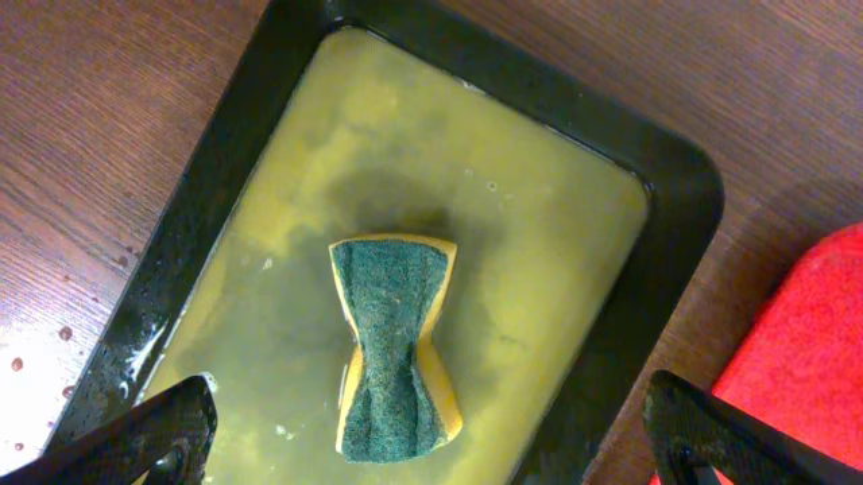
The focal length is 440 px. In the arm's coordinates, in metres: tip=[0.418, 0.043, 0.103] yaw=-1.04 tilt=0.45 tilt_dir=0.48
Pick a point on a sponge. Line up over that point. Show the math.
Sponge: pixel (399, 418)
Spot straight below the gripper: (425, 324)
Error right in the picture ≈ -0.010 m
Error up in the picture ≈ -0.039 m
Picture right, in the arm's axes = (cos(yaw), sin(yaw)) = (cos(-1.04), sin(-1.04)) = (0.506, -0.862)
Picture up, in the arm's axes = (-sin(yaw), cos(yaw)) = (0.862, 0.506)
Move = error right × picture right + error up × picture up = -0.010 × (0.506, -0.862) + (-0.039) × (0.862, 0.506) = (-0.039, -0.011) m
New position = tip + move = (0.418, 0.043) + (-0.039, -0.011) = (0.379, 0.032) m
Distance to move = √((-0.039)² + (-0.011)²) = 0.041 m
Lined up before moving (within 0.02 m)? 0.041 ≥ 0.02, so no
